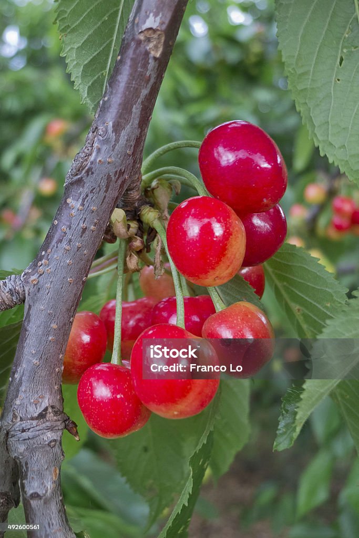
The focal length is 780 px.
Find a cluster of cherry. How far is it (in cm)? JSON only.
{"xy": [203, 263], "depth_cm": 20.1}
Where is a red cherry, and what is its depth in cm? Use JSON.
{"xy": [167, 385], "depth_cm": 19.4}
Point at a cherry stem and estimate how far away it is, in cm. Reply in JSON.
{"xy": [118, 304], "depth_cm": 21.5}
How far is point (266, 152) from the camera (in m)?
0.21
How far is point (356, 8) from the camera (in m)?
0.21
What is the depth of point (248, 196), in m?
0.21
